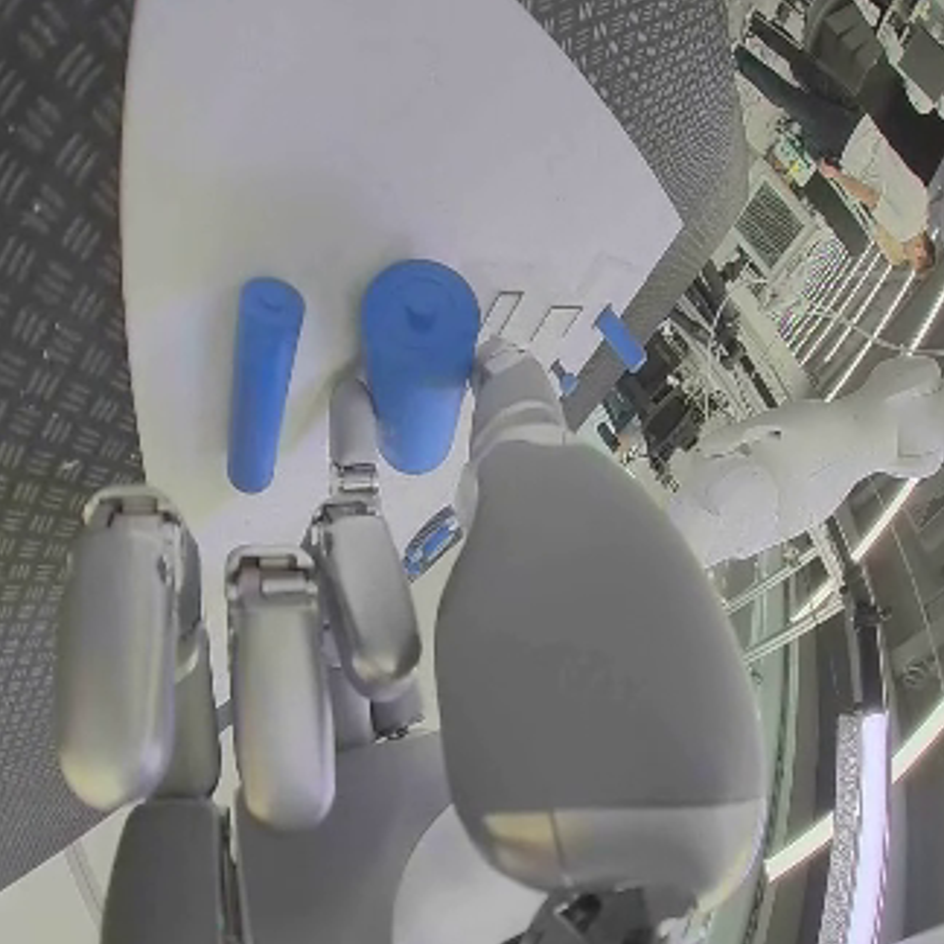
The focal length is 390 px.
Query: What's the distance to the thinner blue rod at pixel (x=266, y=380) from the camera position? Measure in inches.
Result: 3.2 in
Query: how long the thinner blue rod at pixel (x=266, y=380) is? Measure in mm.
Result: 50 mm
